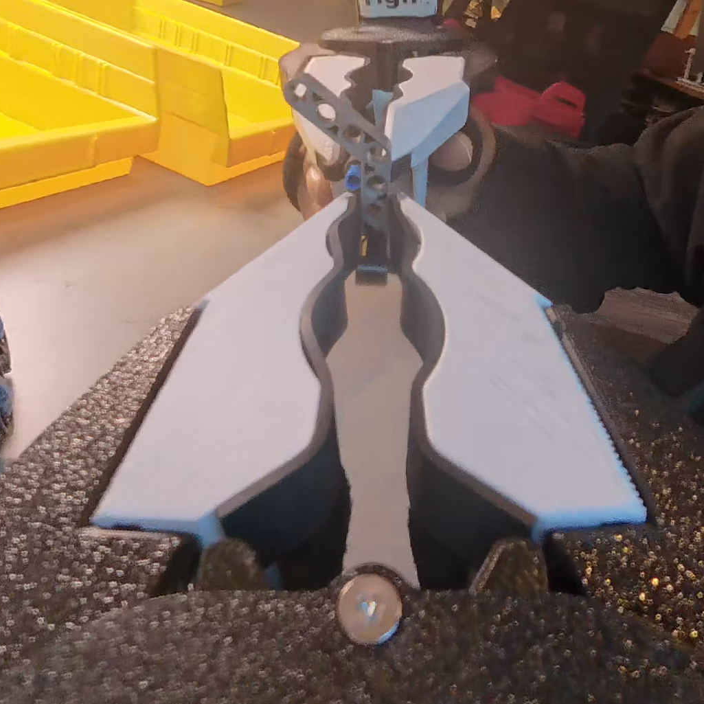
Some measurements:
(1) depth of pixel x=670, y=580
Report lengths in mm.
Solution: 61 millimetres or so.
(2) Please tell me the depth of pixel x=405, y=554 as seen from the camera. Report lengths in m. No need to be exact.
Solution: That's 0.24 metres.
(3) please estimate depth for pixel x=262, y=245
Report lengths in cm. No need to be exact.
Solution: Maybe 41 centimetres.
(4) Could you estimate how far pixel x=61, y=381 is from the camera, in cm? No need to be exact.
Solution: Its depth is about 27 centimetres.
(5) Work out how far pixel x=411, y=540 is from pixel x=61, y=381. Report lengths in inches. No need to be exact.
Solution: My estimate is 7 inches.
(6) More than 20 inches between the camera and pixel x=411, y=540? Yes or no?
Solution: no
